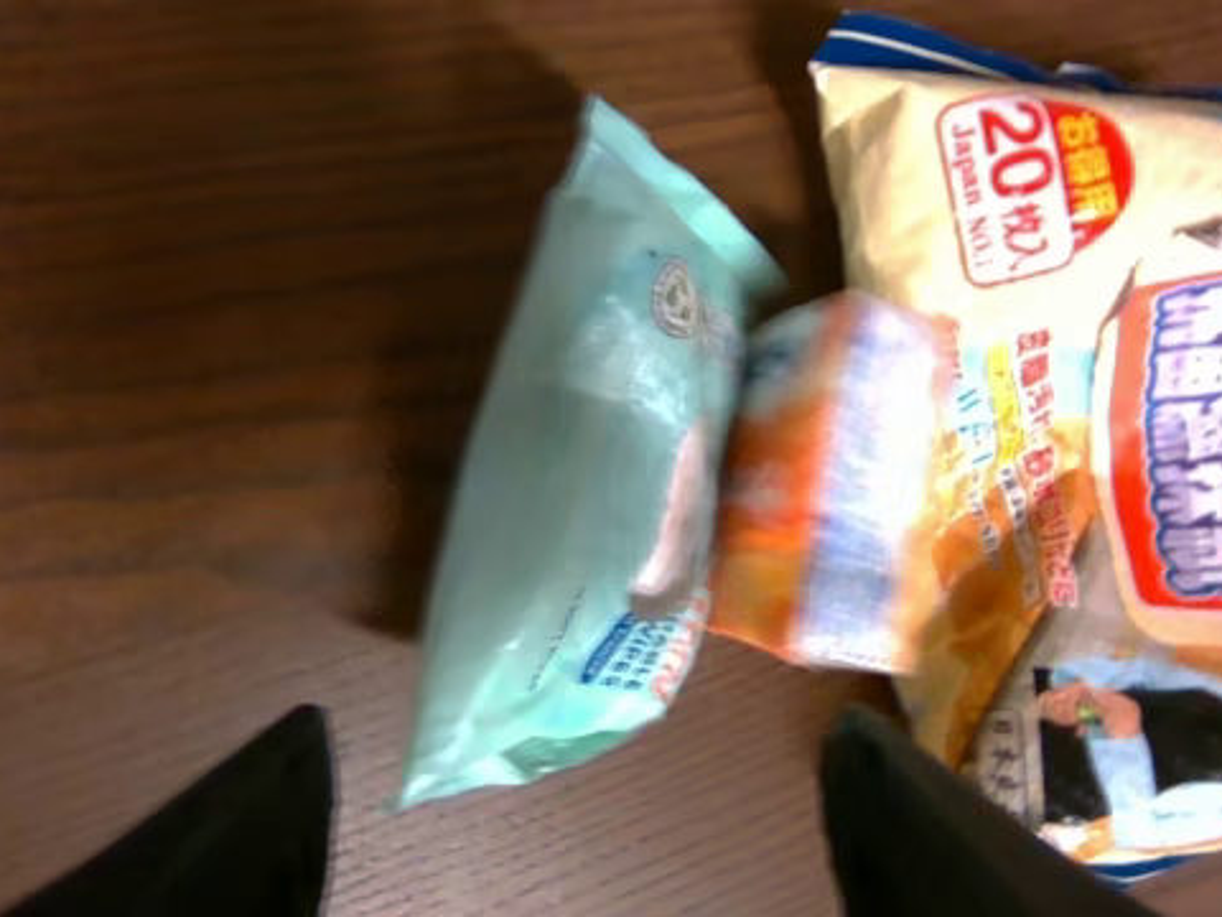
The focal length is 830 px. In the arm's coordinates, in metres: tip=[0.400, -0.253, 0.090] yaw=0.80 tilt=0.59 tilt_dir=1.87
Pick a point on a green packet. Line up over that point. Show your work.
Green packet: pixel (568, 597)
Going straight down, the gripper lands at: (472, 667)
Offset right in the picture ≈ 0.017 m
Offset up in the picture ≈ 0.011 m
Picture right, in the arm's axes = (cos(yaw), sin(yaw)) = (cos(0.80), sin(0.80)) = (0.697, 0.717)
Picture up, in the arm's axes = (-sin(yaw), cos(yaw)) = (-0.717, 0.697)
Move = offset right * picture right + offset up * picture up = 0.017 * (0.697, 0.717) + 0.011 * (-0.717, 0.697) = (0.004, 0.020) m
Goal = tip + move = (0.400, -0.253) + (0.004, 0.020) = (0.404, -0.233) m
Length of the move = sqrt(0.004^2 + 0.020^2) = 0.02040 m
Lined up before the move (within 0.02 m)? 0.02040 >= 0.02, so no
